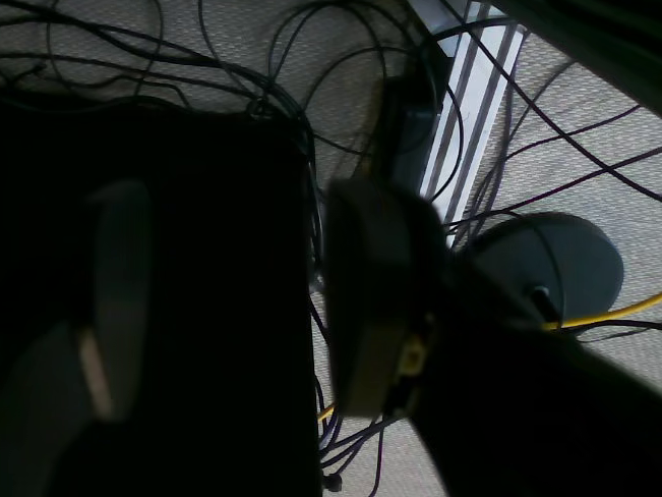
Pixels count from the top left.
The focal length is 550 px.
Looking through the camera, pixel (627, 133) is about 654 mm away.
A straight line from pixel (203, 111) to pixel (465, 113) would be 278 mm long.
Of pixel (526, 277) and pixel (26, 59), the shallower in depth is pixel (26, 59).
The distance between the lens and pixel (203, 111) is 591 mm.
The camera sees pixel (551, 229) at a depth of 705 mm.
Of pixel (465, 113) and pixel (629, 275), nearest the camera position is pixel (465, 113).
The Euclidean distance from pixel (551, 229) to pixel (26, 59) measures 632 mm.
